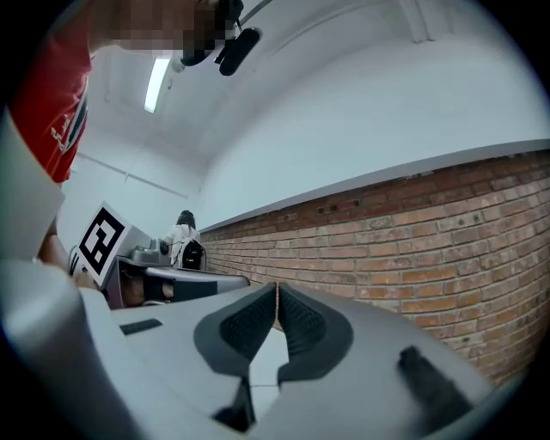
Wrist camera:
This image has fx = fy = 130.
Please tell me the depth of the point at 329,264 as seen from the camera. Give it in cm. 59.5 cm
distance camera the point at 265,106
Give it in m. 1.542 m
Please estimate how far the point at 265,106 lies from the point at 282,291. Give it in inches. 88.3 in
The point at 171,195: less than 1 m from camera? no
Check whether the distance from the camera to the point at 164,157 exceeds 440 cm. no
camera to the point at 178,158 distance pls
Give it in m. 2.263 m
